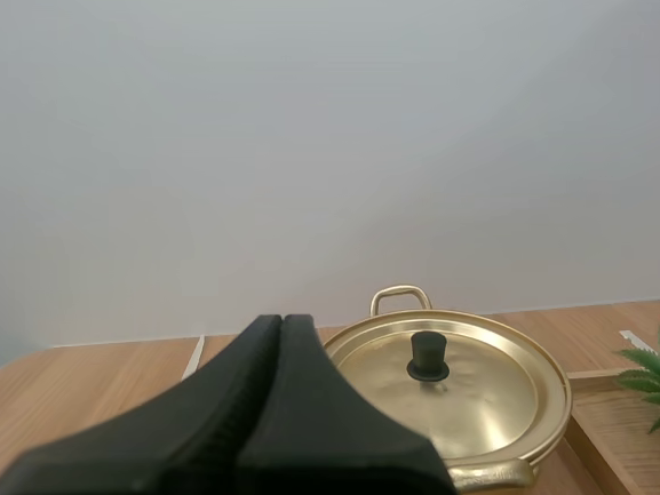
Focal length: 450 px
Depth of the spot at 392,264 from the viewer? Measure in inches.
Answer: Its depth is about 19.5 inches.
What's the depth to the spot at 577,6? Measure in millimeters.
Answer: 408 millimeters from the camera.
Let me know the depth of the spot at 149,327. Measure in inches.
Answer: That's 20.4 inches.
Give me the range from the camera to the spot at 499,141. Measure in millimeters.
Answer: About 449 millimeters.
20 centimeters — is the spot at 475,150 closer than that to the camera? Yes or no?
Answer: No.
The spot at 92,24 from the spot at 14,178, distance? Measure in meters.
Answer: I get 0.177 meters.
